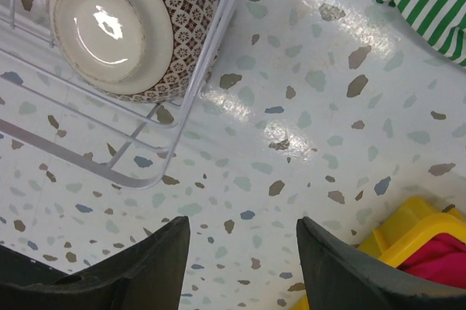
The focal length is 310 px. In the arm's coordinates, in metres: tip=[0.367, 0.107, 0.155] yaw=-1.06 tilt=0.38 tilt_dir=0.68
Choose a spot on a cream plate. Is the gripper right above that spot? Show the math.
Cream plate: pixel (113, 35)
Where the gripper would land: (254, 125)
Gap right in the picture ≈ -0.076 m
Gap up in the picture ≈ 0.078 m
Picture right, in the arm's axes = (cos(yaw), sin(yaw)) = (cos(-1.06), sin(-1.06)) = (0.489, -0.872)
Picture up, in the arm's axes = (-sin(yaw), cos(yaw)) = (0.872, 0.489)
Move = gap right · picture right + gap up · picture up = -0.076 · (0.489, -0.872) + 0.078 · (0.872, 0.489) = (0.031, 0.104) m
Goal = tip + move = (0.367, 0.107) + (0.031, 0.104) = (0.398, 0.211) m
Length of the move = √(0.031² + 0.104²) = 0.109 m
Lined up (within 0.02 m)? 0.109 ≥ 0.02, so no
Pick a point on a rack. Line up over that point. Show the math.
Rack: pixel (104, 170)
Where the gripper would land: (254, 125)
Gap right in the picture ≈ -0.085 m
Gap up in the picture ≈ 0.006 m (measured parallel to the ground, though from here the point appears below the landing spot)
Picture right, in the arm's axes = (cos(yaw), sin(yaw)) = (cos(-1.06), sin(-1.06)) = (0.489, -0.872)
Picture up, in the arm's axes = (-sin(yaw), cos(yaw)) = (0.872, 0.489)
Move = gap right · picture right + gap up · picture up = -0.085 · (0.489, -0.872) + 0.006 · (0.872, 0.489) = (-0.036, 0.077) m
Goal = tip + move = (0.367, 0.107) + (-0.036, 0.077) = (0.331, 0.184) m
Length of the move = √((-0.036)² + 0.077²) = 0.085 m
Already lined up (within 0.02 m)? 0.085 ≥ 0.02, so no
